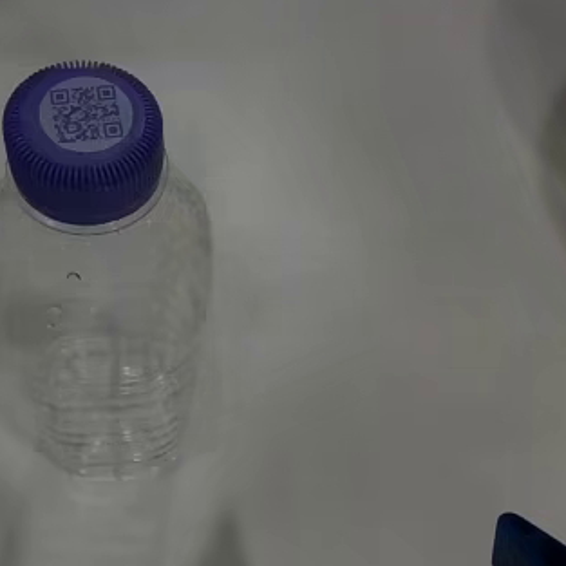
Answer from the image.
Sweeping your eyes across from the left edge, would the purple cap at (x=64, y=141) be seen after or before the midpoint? before
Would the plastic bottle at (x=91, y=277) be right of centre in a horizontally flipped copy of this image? yes
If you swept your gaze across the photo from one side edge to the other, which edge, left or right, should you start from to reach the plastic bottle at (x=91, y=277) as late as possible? right
